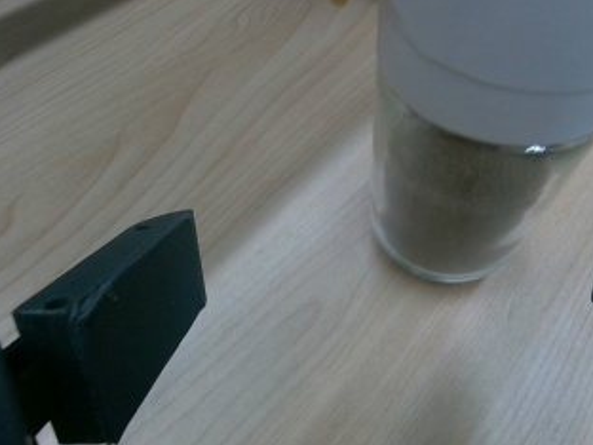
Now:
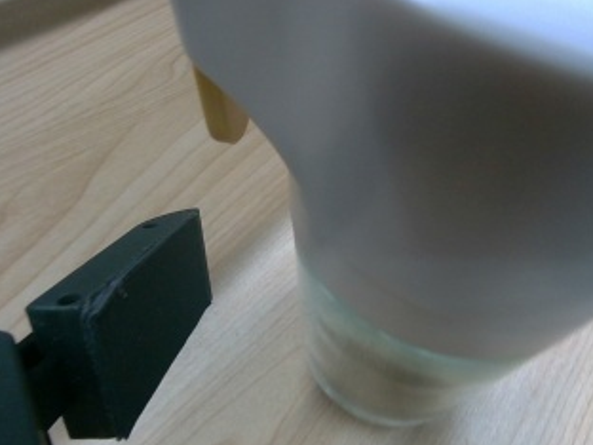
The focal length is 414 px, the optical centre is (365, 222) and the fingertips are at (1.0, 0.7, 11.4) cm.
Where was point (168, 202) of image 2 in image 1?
[246, 129]
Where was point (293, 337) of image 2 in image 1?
[362, 226]
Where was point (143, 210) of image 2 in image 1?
[226, 135]
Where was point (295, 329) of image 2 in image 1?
[364, 220]
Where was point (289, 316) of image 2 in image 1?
[355, 210]
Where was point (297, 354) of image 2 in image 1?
[366, 238]
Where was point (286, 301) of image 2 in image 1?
[356, 197]
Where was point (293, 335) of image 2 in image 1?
[362, 224]
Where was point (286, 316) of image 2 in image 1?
[352, 210]
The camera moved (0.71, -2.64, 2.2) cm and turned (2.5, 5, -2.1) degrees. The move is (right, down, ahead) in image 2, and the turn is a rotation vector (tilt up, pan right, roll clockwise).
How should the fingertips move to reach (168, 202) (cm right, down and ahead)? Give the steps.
Same point in image 1: (246, 129)
Lens distortion: small
Corrected for the turn = (246, 129) rotated by (-2.5, -5, 2.1) degrees = (210, 140)
Parallax in y = 140 - 202 = -62 px
Pixels from centre = 140 - 222 = -82 px
Depth = (focal length * move down - pixels from centre * move ahead) / parallax = (414 * (-2.64) - (-82) * 2.2) / (-62) = (-1092.96 - (-180.4)) / (-62) = -912.56 / (-62) = 14.7 cm
Right of the camera = (x - centre x) * depth / focal length = (168 - 365) * 14.7 / 414 = -7.0 cm
Down from the camera = (y - centre y) * depth / focal length = (202 - 222) * 14.7 / 414 = -0.7 cm
Offset = (right, down, depth) - fingertips = (-7.0, -0.7, 14.7) - (1.0, 0.7, 11.4) = (-8.0, -1.4, 3.3) cm
Is that point where the fingertips would close? no
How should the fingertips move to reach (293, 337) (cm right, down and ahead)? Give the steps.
Same point in image 1: (362, 226)
Lens distortion: small
Corrected for the turn = (362, 226) rotated by (-2.5, -5, 2.1) degrees = (325, 243)
Parallax in y = 243 - 337 = -94 px
Pixels from centre = 243 - 222 = 21 px
Depth = (focal length * move down - pixels from centre * move ahead) / parallax = (414 * (-2.64) - 21 * 2.2) / (-94) = (-1092.96 - 46.2) / (-94) = -1139.16 / (-94) = 12.1 cm
Right of the camera = (x - centre x) * depth / focal length = (293 - 365) * 12.1 / 414 = -2.1 cm
Down from the camera = (y - centre y) * depth / focal length = (337 - 222) * 12.1 / 414 = 3.4 cm
Offset = (right, down, depth) - fingertips = (-2.1, 3.4, 12.1) - (1.0, 0.7, 11.4) = (-3.1, 2.7, 0.7) cm
Is that point where the fingertips would close? no
